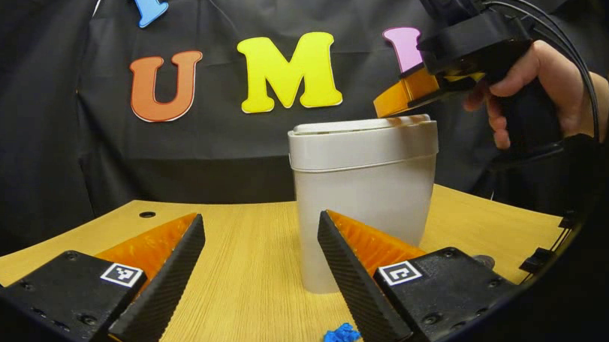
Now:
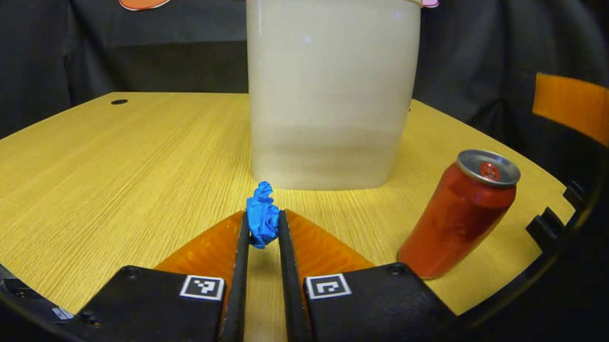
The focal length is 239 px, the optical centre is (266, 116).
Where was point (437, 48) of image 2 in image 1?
[438, 128]
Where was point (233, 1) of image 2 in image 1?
[247, 115]
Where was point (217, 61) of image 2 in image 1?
[236, 174]
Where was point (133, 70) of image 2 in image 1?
[154, 183]
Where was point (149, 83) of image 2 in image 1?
[173, 193]
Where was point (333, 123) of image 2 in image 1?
hidden
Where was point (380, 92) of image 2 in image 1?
[404, 230]
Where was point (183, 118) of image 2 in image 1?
[221, 238]
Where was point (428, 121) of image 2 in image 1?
[439, 205]
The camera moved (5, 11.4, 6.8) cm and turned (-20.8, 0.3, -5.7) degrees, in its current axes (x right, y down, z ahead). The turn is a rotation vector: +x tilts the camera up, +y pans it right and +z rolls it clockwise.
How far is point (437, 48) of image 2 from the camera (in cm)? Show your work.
Match in image 1: (438, 128)
Lens distortion: too large to triangulate
Depth ≈ 61.1 cm
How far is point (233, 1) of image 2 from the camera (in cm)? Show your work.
Match in image 1: (247, 115)
Lens distortion: too large to triangulate
Depth ≈ 65.9 cm
